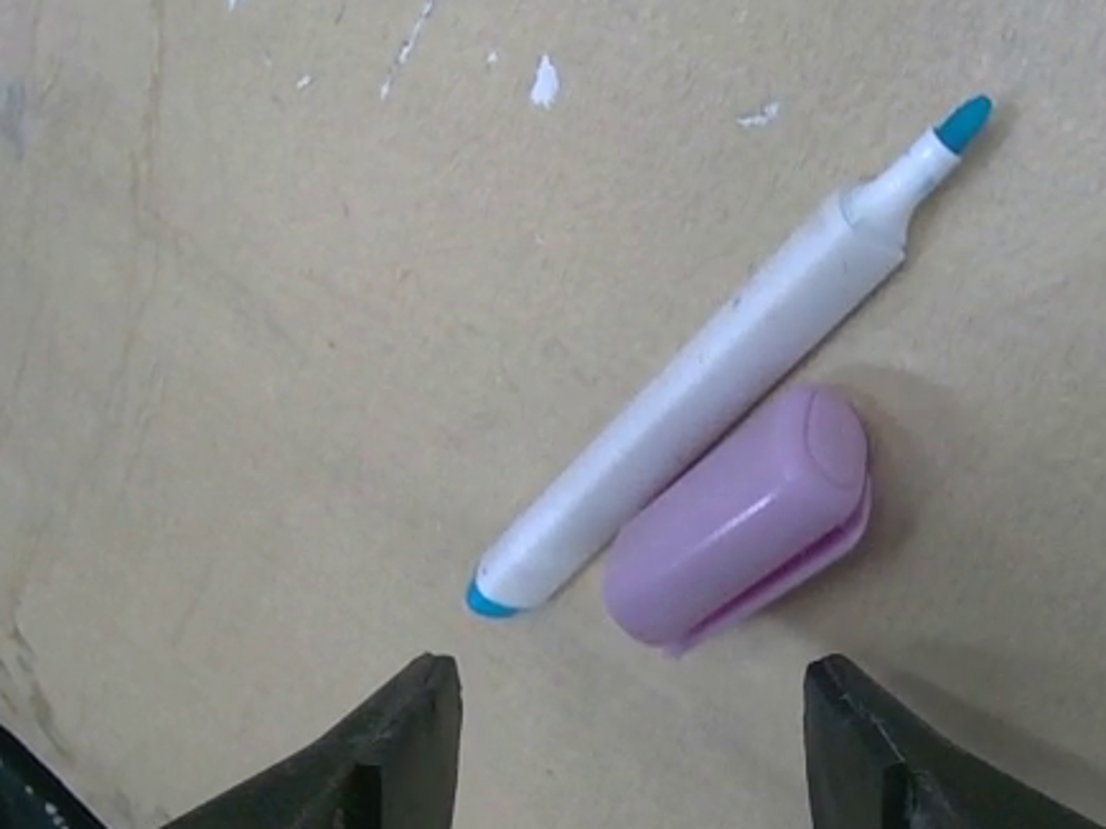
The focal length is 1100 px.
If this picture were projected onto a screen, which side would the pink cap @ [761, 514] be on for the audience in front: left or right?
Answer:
Right.
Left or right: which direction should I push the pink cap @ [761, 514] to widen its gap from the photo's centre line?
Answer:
Right.
